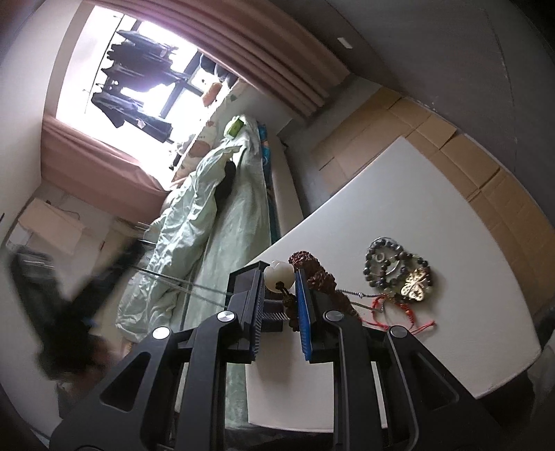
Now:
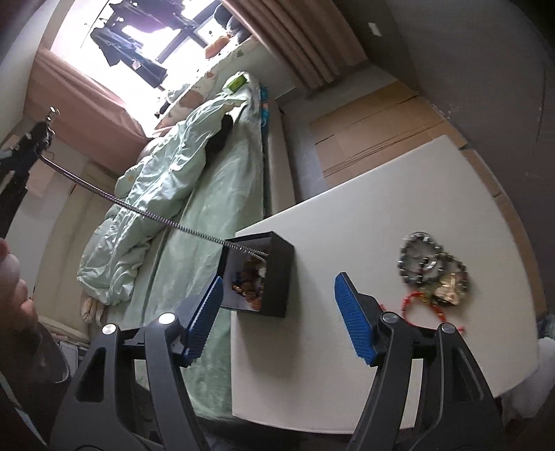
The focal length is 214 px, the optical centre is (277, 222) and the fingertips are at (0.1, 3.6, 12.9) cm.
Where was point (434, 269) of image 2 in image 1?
[397, 270]
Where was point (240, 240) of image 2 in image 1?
[240, 273]
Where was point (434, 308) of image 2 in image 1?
[400, 306]
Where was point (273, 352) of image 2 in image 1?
[275, 362]
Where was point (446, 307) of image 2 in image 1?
[412, 304]
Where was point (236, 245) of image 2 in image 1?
[239, 277]
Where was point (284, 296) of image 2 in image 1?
[279, 313]
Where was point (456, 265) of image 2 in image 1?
[417, 261]
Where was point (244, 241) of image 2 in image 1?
[243, 273]
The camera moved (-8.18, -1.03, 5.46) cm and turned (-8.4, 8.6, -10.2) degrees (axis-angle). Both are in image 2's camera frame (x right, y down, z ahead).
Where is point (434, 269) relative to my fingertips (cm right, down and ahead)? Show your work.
In image 1: (397, 270)
Lens distortion: too large to triangulate
Depth ≈ 19.3 cm
Right of the camera ≈ 18.1 cm
Down from the camera ≈ 5.5 cm
Offset = (right, down, depth) − fingertips = (18.1, 5.5, 19.3) − (0.1, 3.6, 12.9) = (18.0, 1.9, 6.4) cm
Between the fingers? no
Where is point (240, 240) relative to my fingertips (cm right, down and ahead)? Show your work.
In image 1: (240, 273)
Lens distortion: small
With the camera's turn undone = (240, 273) rotated by (8.4, -8.6, 10.2) degrees = (201, 232)
Shift in x = 201 − 240 = -39 px
Pixels from centre = 201 − 277 = -76 px
Depth = (focal length × move right − pixels from centre × move ahead) ÷ shift = (214 × (-8.18) − (-76) × 5.46) ÷ (-39) = (-1750.52 − (-414.96)) ÷ (-39) = -1335.56 ÷ (-39) = 34.2 cm
Right of the camera ≈ -6.1 cm
Down from the camera ≈ 3.0 cm
Offset = (right, down, depth) − fingertips = (-6.1, 3.0, 34.2) − (0.1, 3.6, 12.9) = (-6.2, -0.6, 21.3) cm
Between the fingers? no
